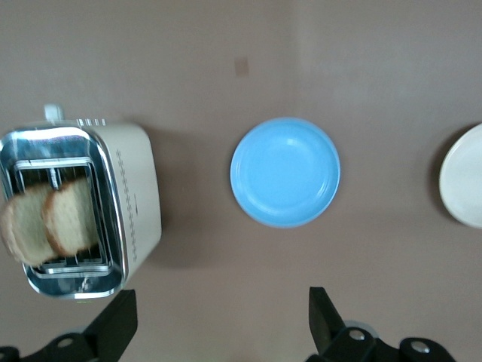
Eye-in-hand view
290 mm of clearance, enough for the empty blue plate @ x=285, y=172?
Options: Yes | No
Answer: Yes
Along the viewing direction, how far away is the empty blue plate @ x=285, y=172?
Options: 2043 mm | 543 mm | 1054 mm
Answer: 543 mm
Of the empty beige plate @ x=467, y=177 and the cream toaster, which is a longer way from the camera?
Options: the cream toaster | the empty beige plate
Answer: the empty beige plate
